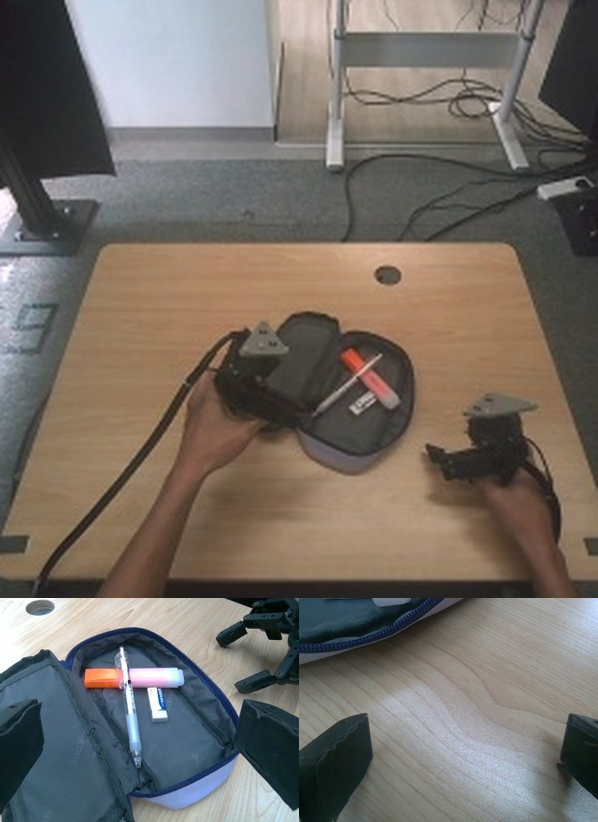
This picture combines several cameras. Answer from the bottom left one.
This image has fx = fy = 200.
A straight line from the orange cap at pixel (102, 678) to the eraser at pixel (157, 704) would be 7 cm long.
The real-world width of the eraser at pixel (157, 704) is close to 2 cm.
